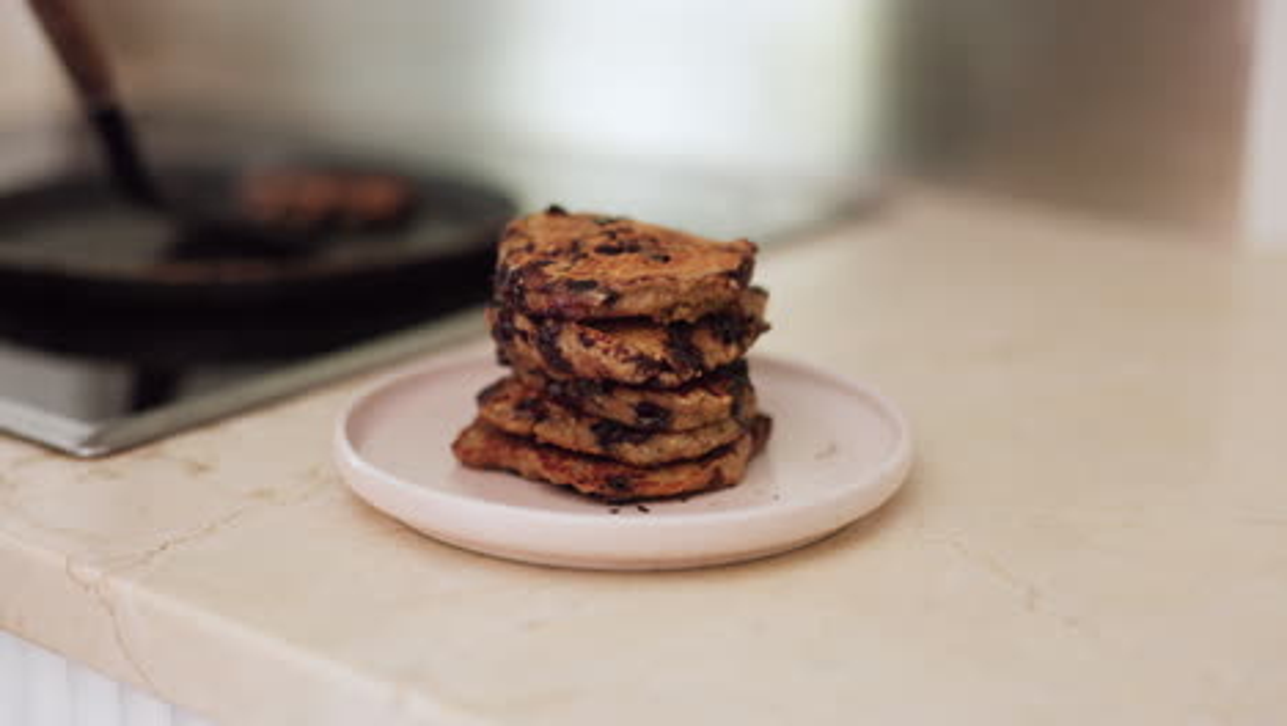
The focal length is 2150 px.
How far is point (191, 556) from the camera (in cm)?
74.6
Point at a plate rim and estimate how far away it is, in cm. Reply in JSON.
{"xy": [598, 521], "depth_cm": 71.4}
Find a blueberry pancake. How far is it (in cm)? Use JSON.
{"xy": [609, 471], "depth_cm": 75.9}
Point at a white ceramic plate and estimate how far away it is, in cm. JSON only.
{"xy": [578, 532], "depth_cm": 71.5}
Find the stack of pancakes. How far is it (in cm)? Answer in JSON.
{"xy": [620, 358], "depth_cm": 74.4}
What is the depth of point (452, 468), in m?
0.798
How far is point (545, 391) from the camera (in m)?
0.777
